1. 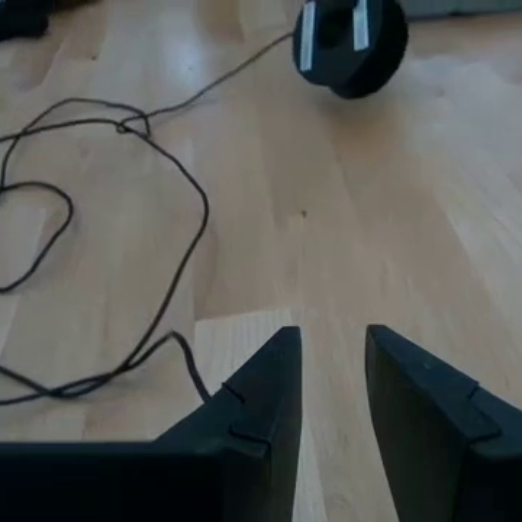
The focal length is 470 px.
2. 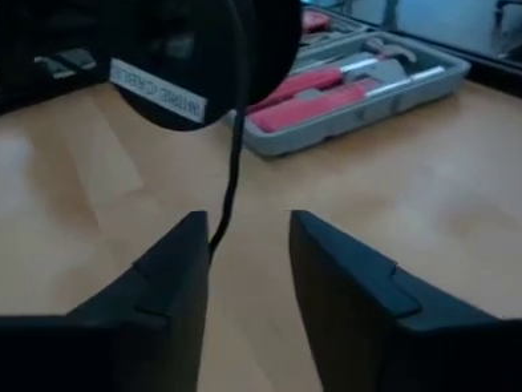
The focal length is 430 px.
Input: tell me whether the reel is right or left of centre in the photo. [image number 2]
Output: Left
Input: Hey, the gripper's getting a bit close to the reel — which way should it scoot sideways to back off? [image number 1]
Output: Left
